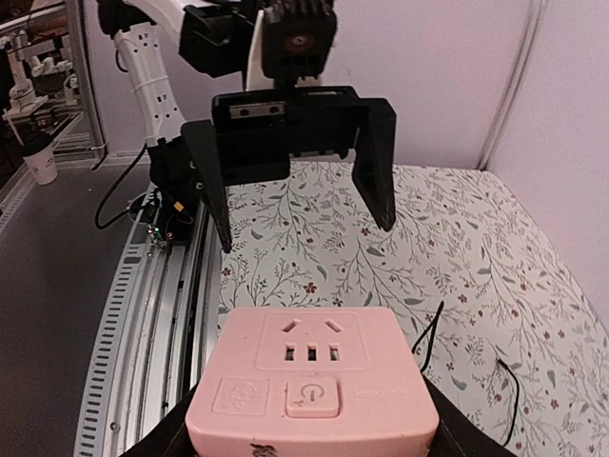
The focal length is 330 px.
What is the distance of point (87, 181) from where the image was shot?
24.29 inches

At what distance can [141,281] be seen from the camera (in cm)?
44.7

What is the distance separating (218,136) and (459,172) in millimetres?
732

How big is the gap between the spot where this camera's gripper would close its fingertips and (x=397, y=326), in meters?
0.04

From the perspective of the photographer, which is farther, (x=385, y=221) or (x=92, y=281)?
(x=92, y=281)

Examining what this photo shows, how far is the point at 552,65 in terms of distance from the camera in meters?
0.54

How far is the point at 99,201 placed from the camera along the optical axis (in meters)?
0.57

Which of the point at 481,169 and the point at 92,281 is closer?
the point at 92,281

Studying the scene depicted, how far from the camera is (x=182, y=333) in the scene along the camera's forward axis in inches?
15.55

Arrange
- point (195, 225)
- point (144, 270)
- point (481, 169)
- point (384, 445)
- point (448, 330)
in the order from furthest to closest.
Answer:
1. point (481, 169)
2. point (195, 225)
3. point (144, 270)
4. point (448, 330)
5. point (384, 445)

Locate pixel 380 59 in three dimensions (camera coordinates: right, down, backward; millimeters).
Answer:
(161, -364, -632)

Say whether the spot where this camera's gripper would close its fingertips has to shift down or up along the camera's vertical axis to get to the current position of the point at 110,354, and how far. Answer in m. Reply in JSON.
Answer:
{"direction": "down", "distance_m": 0.116}

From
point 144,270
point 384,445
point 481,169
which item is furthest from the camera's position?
point 481,169

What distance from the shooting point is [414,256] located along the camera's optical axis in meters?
0.54

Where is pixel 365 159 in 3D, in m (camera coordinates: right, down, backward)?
(0.040, -0.045, -0.213)

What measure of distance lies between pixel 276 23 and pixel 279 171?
12.2 cm

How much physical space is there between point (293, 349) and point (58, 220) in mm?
655

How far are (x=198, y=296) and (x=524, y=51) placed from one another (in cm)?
89.1

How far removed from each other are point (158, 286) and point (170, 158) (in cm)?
19.4

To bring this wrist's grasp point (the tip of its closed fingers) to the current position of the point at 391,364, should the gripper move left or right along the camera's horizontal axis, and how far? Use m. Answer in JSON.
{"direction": "right", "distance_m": 0.022}

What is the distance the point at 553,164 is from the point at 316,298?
2.026 ft

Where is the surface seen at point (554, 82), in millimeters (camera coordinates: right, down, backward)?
(570, -331, -542)

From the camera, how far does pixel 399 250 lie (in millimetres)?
549

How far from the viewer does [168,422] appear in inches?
2.79

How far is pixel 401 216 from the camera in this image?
0.62m

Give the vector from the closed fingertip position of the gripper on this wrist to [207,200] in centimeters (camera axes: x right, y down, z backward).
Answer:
(-5.7, -6.7, -8.4)

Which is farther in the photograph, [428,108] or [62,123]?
[62,123]
